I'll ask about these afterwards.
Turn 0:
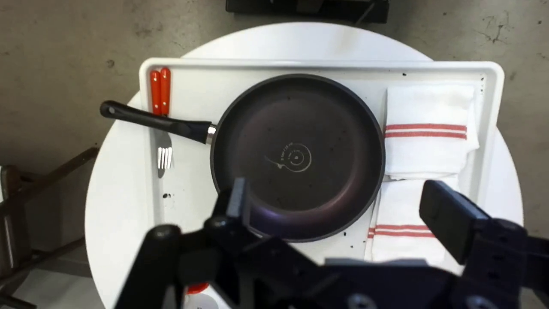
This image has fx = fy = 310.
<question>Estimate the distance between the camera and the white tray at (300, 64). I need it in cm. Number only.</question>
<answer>59.6</answer>
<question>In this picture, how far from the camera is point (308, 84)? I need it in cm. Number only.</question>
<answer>58.1</answer>
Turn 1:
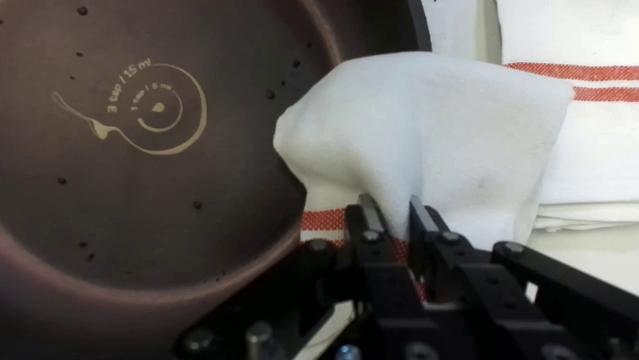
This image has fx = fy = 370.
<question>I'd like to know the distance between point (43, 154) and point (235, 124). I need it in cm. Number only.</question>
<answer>11.3</answer>
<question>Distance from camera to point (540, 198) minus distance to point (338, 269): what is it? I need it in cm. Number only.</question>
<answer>10.6</answer>
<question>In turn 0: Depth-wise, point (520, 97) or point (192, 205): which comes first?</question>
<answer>point (192, 205)</answer>
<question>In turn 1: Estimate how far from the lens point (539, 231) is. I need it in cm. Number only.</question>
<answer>23.7</answer>
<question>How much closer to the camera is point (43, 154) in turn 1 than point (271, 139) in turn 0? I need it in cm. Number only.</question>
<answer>39.7</answer>
